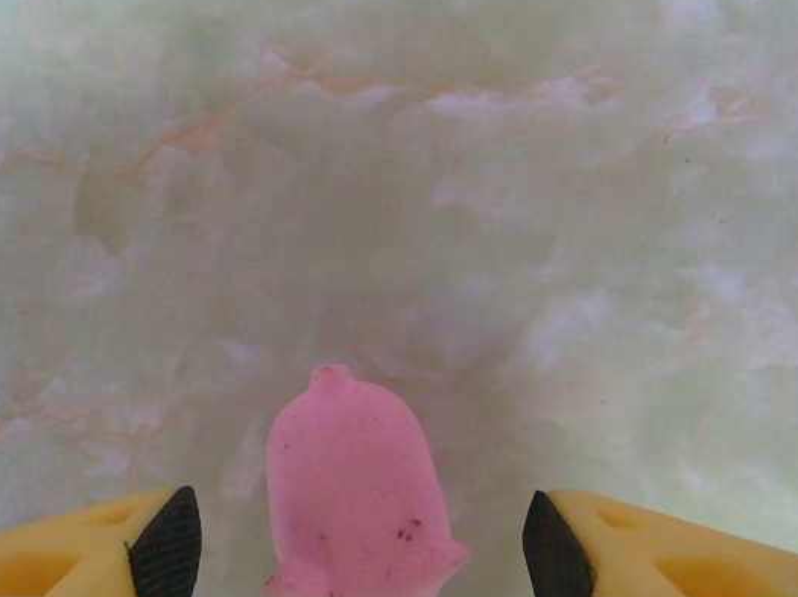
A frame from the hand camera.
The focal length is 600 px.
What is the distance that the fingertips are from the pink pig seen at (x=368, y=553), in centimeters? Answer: 1.2 centimeters.
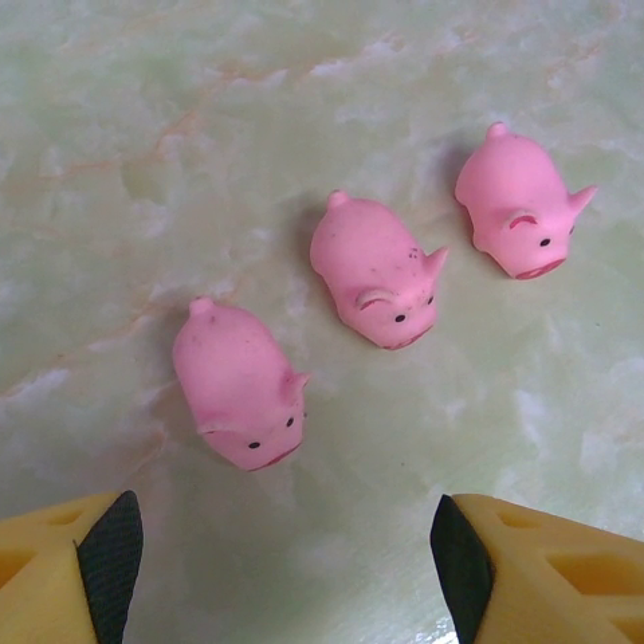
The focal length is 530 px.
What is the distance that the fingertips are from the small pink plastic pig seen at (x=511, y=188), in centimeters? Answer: 12.2 centimeters.
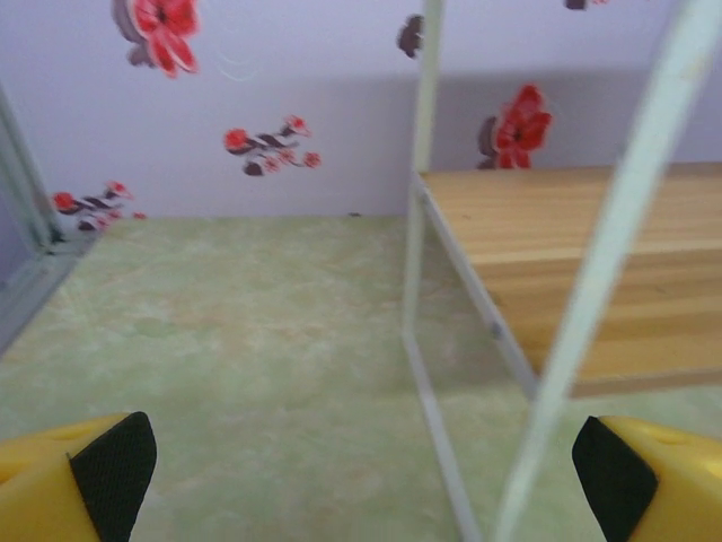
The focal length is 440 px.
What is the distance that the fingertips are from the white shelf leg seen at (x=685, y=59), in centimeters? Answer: 10.2 centimeters.
